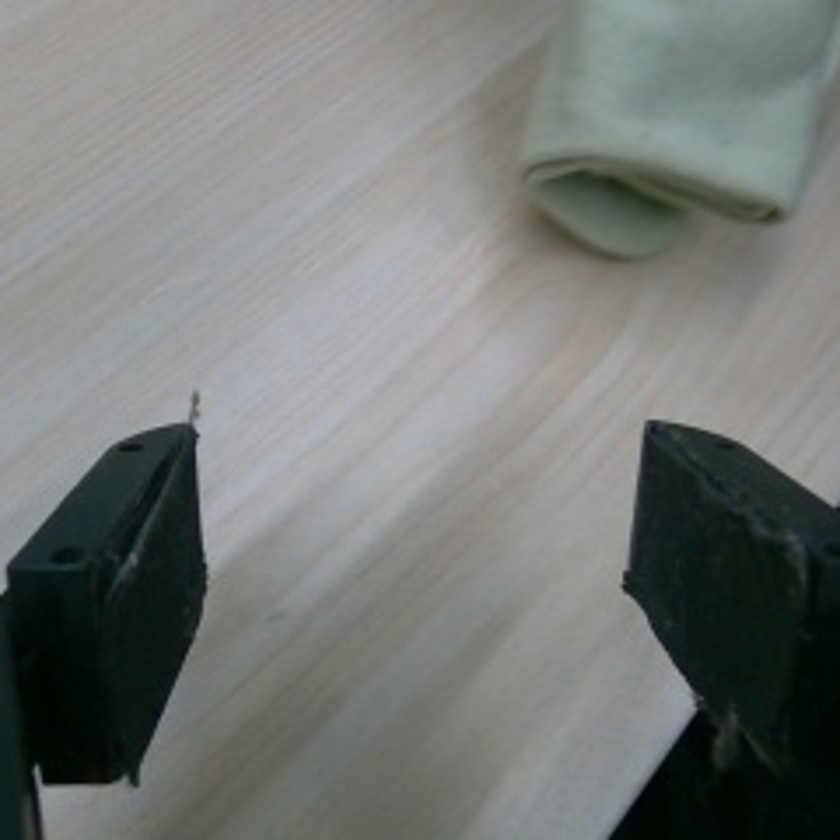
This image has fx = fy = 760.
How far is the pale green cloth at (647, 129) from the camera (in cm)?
13.8
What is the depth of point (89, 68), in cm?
16.4
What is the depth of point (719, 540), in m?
0.077
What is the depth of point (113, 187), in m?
0.152
